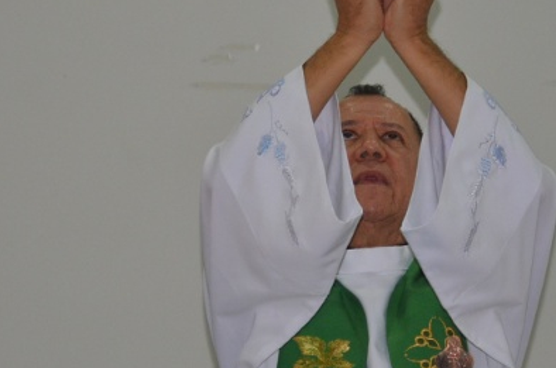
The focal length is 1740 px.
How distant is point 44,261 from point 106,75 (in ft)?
2.09

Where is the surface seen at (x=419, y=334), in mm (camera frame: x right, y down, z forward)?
(347, 369, 4280)

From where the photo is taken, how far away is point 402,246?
456 cm

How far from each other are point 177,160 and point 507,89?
3.63 feet

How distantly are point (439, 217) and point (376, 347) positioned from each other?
0.38 m

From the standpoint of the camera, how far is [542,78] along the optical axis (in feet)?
18.8

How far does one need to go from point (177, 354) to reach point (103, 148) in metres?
0.70

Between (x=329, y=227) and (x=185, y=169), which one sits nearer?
(x=329, y=227)

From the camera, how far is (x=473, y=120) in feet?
14.0

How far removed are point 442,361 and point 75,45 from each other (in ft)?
9.48

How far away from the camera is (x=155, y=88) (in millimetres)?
5656

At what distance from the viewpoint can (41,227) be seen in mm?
5536

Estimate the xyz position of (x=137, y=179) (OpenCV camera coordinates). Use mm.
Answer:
(-449, -14, 5595)

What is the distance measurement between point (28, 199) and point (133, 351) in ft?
1.93

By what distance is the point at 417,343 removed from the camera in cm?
427

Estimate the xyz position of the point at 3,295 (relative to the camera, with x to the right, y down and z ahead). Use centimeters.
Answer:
(-86, 35, 549)

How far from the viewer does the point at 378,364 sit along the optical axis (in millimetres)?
4312

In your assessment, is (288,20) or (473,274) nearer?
(473,274)

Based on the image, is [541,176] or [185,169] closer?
[541,176]

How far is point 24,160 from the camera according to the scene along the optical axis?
18.3 feet

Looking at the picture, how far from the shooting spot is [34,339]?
17.9 feet
